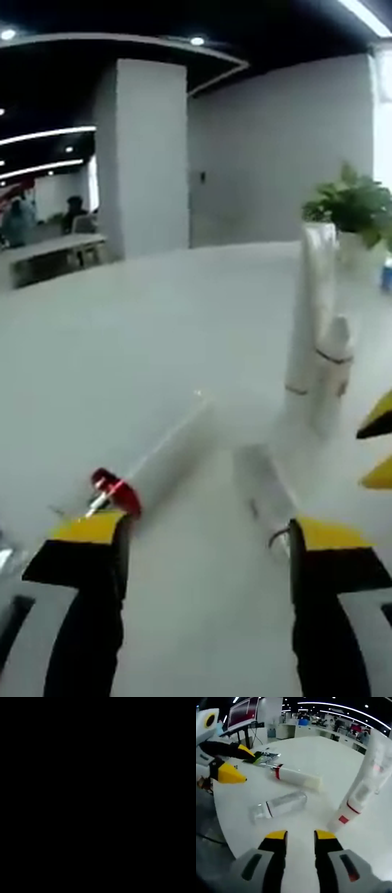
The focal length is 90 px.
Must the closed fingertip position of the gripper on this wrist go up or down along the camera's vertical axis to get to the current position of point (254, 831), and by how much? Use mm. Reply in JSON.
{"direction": "down", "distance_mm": 21}

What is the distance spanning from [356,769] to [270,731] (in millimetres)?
4426

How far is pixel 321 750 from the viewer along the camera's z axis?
1.490 ft

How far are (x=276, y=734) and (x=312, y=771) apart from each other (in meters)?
3.949

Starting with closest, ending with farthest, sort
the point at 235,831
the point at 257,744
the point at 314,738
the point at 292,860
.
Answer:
the point at 292,860 → the point at 235,831 → the point at 314,738 → the point at 257,744

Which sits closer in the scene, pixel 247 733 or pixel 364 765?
pixel 364 765

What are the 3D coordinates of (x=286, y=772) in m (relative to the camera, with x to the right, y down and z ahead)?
(-0.021, -0.061, 0.223)

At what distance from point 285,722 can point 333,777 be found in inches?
159.08

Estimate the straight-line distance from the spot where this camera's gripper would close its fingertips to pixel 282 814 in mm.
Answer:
68

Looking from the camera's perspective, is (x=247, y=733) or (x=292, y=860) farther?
(x=247, y=733)

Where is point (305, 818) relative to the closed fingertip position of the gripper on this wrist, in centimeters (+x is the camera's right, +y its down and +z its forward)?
(0.4, -0.3, 4.7)

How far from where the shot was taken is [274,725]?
290.0 cm

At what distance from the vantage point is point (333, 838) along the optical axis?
8.3 centimetres

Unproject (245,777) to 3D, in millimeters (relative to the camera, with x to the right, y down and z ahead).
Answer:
(-77, -27, 117)

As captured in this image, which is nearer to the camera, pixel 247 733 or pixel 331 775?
pixel 331 775

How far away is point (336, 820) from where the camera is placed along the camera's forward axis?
12.7 cm

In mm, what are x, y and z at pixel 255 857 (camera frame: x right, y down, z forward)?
(-31, 49, 49)

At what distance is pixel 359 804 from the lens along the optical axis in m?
0.083

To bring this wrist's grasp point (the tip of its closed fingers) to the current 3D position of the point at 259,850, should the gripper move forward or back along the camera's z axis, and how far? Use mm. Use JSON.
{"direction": "back", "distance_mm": 69}

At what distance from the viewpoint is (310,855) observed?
124mm

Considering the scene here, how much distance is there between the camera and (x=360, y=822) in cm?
16.4

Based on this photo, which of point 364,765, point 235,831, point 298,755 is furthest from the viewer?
point 298,755

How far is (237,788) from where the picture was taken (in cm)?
22.1

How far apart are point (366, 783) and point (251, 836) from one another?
0.680 feet

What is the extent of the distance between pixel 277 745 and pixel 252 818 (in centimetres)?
47.2

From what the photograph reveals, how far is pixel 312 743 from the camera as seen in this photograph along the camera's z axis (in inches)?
21.89

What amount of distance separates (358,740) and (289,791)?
3.804m
